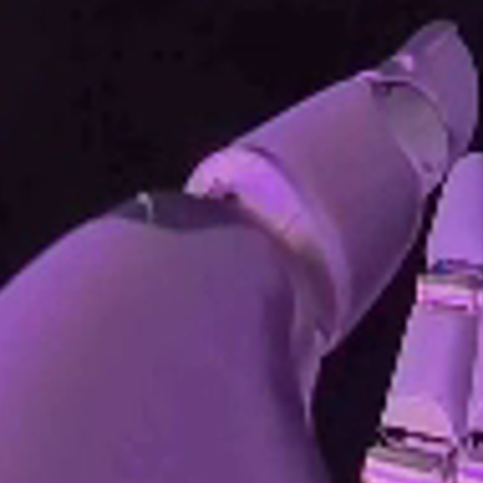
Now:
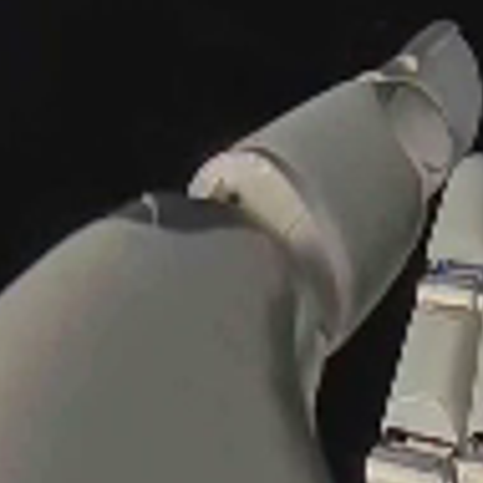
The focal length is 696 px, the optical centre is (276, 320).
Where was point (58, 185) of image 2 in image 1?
[70, 141]
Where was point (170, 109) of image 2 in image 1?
[180, 58]
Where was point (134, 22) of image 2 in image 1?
out of view
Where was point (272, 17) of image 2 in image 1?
out of view
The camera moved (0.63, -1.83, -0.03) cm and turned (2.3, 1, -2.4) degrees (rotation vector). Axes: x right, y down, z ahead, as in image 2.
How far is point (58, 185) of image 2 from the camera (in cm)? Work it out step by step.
Match in image 1: (70, 141)
Lens distortion: too large to triangulate
Depth ~ 73.6 cm
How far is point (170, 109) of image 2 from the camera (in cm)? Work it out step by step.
Match in image 1: (180, 58)
Lens distortion: too large to triangulate
Depth ~ 71.9 cm
